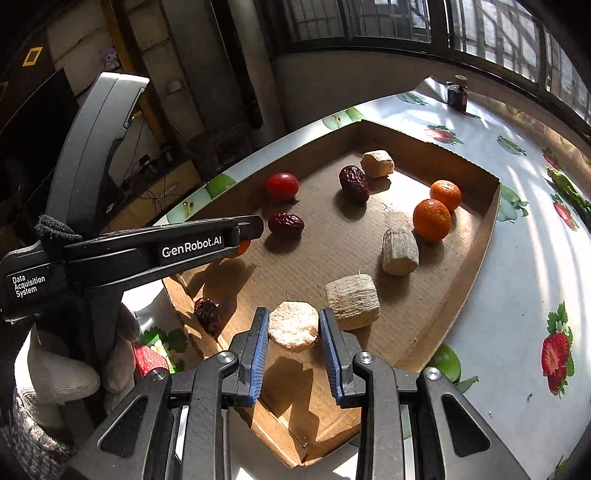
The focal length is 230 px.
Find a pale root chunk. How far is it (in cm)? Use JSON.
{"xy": [293, 325], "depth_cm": 11.2}
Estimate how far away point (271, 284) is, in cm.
17.6
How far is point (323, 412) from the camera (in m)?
0.114
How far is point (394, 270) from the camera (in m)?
0.149
